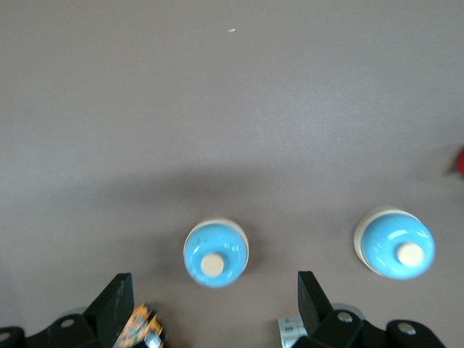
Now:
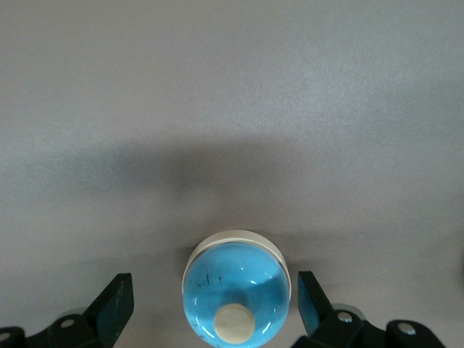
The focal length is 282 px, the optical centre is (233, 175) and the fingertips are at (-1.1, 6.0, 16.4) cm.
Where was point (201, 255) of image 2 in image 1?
[195, 230]
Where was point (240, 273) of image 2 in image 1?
[217, 239]
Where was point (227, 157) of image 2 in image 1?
[217, 175]
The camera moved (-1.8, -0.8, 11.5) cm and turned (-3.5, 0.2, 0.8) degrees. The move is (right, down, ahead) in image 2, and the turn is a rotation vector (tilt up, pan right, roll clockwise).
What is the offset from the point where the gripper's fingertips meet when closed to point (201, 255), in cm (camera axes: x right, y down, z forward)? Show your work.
Same point in image 1: (195, 230)
Lens distortion: small
Without the rotation = (195, 230) rotated by (3.5, -0.2, -0.8) degrees = (195, 213)
Shift in y = 213 - 255 = -42 px
Pixels from centre = 213 - 175 = 38 px
Depth = (focal length · move down - pixels from centre · move ahead) / shift = (282 · (-0.8) - 38 · 11.5) / (-42) = (-225.6 - 437) / (-42) = -662.6 / (-42) = 15.8 cm
Right of the camera = (x - centre x) · depth / focal length = (201 - 233) · 15.8 / 282 = -1.8 cm
Down from the camera = (y - centre y) · depth / focal length = (255 - 175) · 15.8 / 282 = 4.5 cm
From the fingertips = (right, down, depth) - fingertips = (-1.8, 4.5, 15.8) - (-1.1, 6.0, 16.4) = (-0.7, -1.5, -0.6) cm
Between the fingers? maybe
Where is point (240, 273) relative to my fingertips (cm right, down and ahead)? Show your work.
Same point in image 1: (217, 239)
Lens distortion: small
Without the rotation = (217, 239) rotated by (3.5, -0.2, -0.8) degrees = (217, 221)
Shift in y = 221 - 273 = -52 px
Pixels from centre = 221 - 175 = 46 px
Depth = (focal length · move down - pixels from centre · move ahead) / shift = (282 · (-0.8) - 46 · 11.5) / (-52) = (-225.6 - 529) / (-52) = -754.6 / (-52) = 14.5 cm
Right of the camera = (x - centre x) · depth / focal length = (240 - 233) · 14.5 / 282 = 0.4 cm
Down from the camera = (y - centre y) · depth / focal length = (273 - 175) · 14.5 / 282 = 5.0 cm
From the fingertips = (right, down, depth) - fingertips = (0.4, 5.0, 14.5) - (-1.1, 6.0, 16.4) = (1.5, -1.0, -1.9) cm
Between the fingers? maybe
